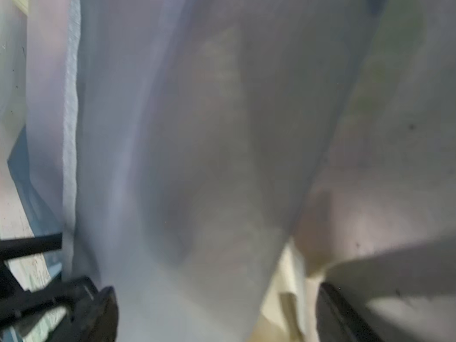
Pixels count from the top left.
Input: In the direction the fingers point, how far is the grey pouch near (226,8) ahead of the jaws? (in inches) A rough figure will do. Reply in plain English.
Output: The forward distance from the fingertips along the approach axis to the grey pouch near (226,8) is 1 in.
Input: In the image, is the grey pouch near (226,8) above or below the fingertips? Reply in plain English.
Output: In the image, the grey pouch near (226,8) is above the fingertips.
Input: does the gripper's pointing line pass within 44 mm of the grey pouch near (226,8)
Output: no
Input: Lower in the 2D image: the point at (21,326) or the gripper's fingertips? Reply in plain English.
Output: In the 2D image, the point at (21,326) appears lower than the gripper's fingertips.
